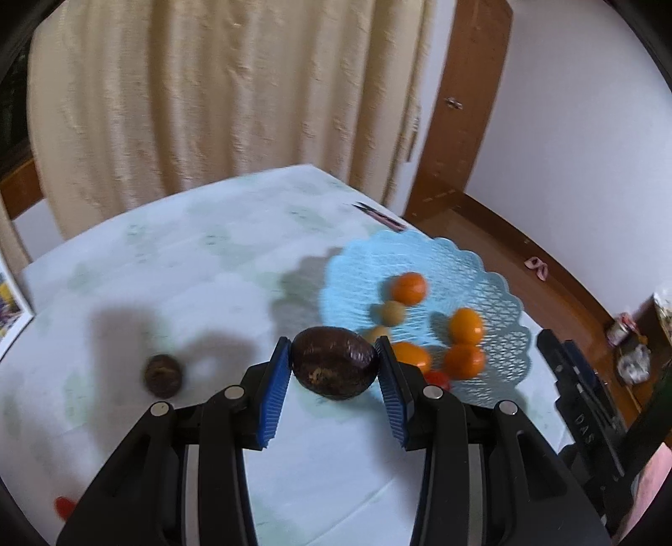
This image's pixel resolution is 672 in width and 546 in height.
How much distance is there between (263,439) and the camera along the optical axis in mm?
63

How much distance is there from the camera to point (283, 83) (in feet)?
1.88

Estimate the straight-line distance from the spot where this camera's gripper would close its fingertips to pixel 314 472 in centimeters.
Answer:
11.4

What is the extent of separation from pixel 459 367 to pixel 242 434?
0.20m

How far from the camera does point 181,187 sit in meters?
0.51

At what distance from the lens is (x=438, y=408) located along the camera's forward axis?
2.61 inches

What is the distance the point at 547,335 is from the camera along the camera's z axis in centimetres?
14.3

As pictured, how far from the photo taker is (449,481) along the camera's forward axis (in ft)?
0.13

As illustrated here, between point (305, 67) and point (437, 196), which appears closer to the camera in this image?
point (305, 67)

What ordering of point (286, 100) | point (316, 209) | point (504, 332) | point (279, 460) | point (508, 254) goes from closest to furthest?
1. point (279, 460)
2. point (504, 332)
3. point (316, 209)
4. point (286, 100)
5. point (508, 254)

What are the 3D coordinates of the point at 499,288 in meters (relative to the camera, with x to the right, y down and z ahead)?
(0.191, 0.013, 0.253)

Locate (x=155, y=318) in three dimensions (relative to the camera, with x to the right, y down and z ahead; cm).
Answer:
(-18.7, 4.4, 22.3)

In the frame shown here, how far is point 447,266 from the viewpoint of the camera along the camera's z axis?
0.29 metres

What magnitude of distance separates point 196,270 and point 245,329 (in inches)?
4.24

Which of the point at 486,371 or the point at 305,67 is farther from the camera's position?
the point at 305,67

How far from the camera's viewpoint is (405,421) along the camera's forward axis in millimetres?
68

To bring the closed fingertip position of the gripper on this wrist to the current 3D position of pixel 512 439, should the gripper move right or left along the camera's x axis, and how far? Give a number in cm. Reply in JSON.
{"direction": "right", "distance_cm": 5.0}

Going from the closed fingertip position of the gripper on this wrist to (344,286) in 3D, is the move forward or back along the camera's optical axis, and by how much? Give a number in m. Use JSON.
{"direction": "forward", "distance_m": 0.115}

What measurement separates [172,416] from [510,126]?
2.51m

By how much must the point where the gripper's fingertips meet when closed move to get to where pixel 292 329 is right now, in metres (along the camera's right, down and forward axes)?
(-0.039, 0.016, 0.113)

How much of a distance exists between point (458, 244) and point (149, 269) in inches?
78.17

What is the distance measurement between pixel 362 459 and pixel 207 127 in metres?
0.73

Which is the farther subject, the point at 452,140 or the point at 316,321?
the point at 452,140

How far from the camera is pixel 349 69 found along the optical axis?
0.59 metres

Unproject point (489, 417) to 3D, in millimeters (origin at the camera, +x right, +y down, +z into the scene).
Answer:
(52, 47, 65)

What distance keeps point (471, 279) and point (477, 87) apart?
72.43 inches

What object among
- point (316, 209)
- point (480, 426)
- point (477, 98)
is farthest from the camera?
point (477, 98)
